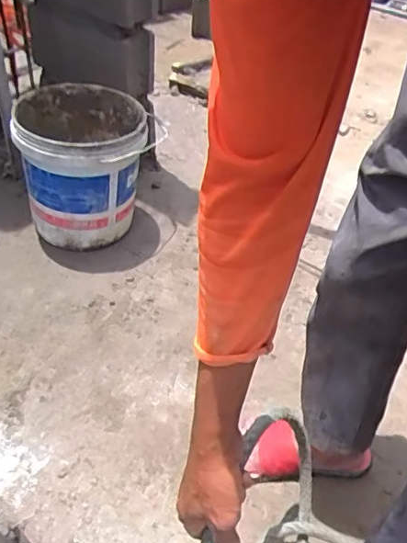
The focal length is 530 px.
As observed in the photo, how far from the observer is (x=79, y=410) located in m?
1.059

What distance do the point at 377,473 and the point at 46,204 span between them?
3.076ft

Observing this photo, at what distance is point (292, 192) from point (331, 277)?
29.4cm

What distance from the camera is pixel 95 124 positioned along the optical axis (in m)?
1.414

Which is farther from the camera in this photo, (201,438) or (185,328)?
(185,328)

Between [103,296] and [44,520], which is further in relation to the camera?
[103,296]

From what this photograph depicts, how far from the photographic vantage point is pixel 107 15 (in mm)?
1371

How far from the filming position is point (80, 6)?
144.4 centimetres

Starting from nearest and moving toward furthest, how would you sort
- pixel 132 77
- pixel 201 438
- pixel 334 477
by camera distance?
pixel 201 438 < pixel 334 477 < pixel 132 77

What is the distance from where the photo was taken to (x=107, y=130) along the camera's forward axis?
144.0cm

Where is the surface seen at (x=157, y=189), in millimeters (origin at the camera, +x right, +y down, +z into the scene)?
(-142, -253, 1632)

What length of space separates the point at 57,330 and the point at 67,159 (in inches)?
14.96

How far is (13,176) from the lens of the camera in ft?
5.171

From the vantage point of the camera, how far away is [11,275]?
4.279ft

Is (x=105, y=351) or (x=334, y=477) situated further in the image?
(x=105, y=351)

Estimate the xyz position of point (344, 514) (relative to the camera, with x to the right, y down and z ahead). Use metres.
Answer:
(0.254, 0.439, 0.977)

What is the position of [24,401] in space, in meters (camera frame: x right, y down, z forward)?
(-0.356, 0.259, 1.068)

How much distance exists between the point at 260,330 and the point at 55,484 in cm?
67.1

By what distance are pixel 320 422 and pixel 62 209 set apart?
0.779 metres

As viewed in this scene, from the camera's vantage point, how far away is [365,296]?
2.153ft

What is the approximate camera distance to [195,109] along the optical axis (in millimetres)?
2052

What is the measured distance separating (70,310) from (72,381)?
20.0cm

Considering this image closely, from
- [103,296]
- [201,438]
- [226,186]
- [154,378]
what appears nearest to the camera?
[226,186]
